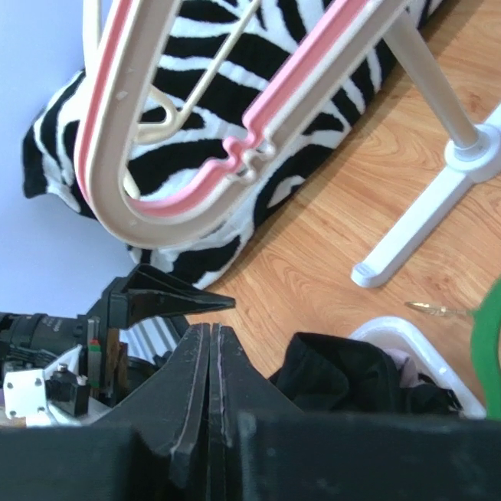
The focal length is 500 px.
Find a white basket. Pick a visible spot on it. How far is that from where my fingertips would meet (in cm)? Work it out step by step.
Where the fingertips would meet: at (207, 331), depth ~ 14.9 cm
White basket: at (388, 332), depth ~ 42.2 cm
Forward = object depth - fingertip depth = 42.2 - 14.9 = 27.3 cm
Right of the fingertips ~ 15.3 cm
Down from the fingertips ~ 3.3 cm
Distance = sqrt(forward**2 + right**2 + down**2) = sqrt(27.3**2 + 15.3**2 + 3.3**2) = 31.5 cm
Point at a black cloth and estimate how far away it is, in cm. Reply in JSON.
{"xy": [336, 376], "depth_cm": 40.5}
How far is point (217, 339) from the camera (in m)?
0.122
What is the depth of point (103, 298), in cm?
29.2
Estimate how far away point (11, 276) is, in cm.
83.5
